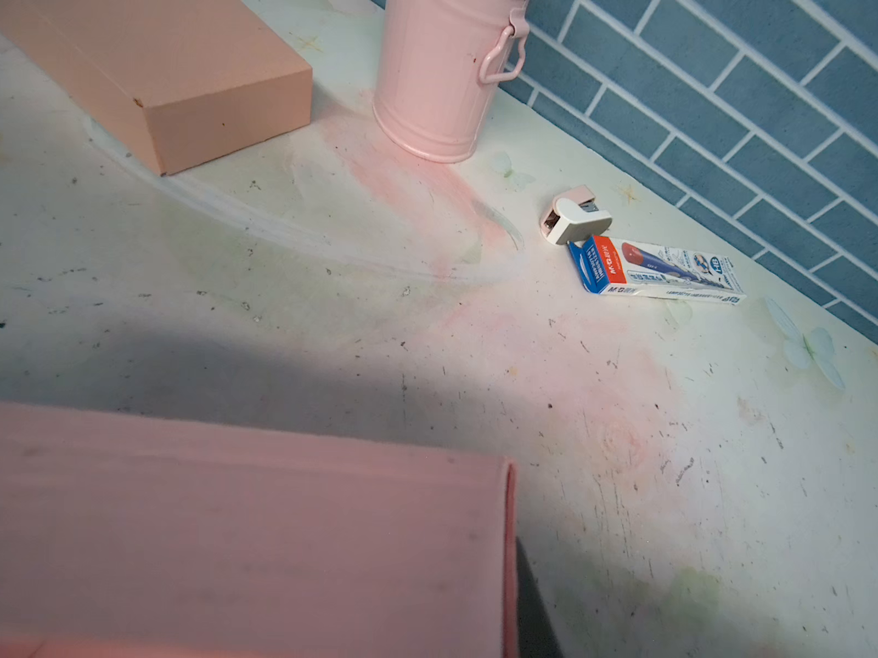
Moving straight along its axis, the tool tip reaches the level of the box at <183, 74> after 7.1 inches.
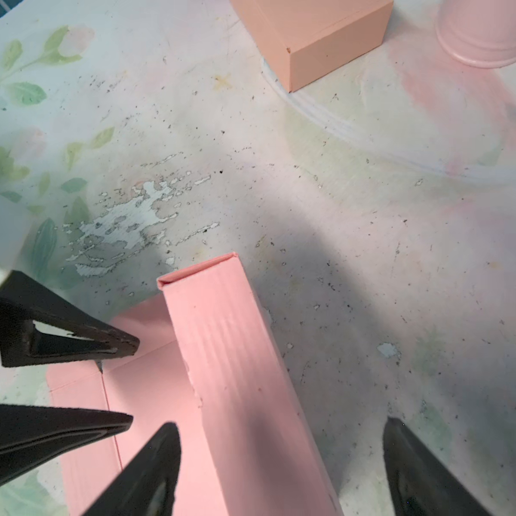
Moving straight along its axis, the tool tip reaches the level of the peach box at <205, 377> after 1.3 inches.
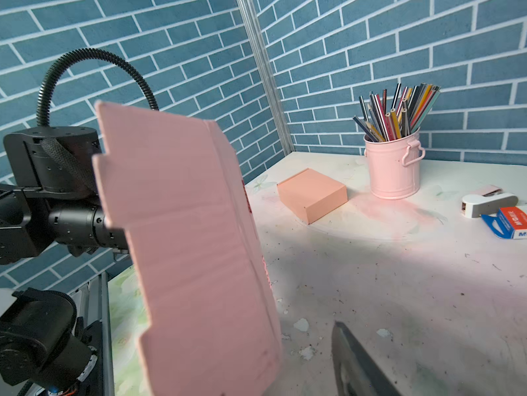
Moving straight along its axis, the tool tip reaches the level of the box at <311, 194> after 15.3 inches.
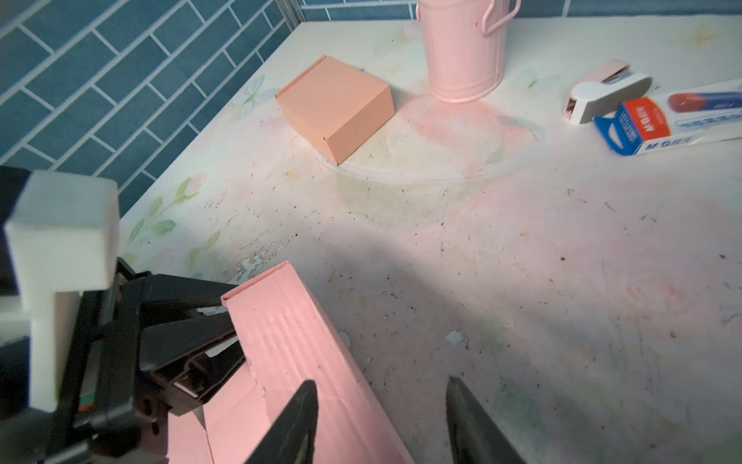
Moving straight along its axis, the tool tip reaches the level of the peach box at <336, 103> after 12.4 inches.
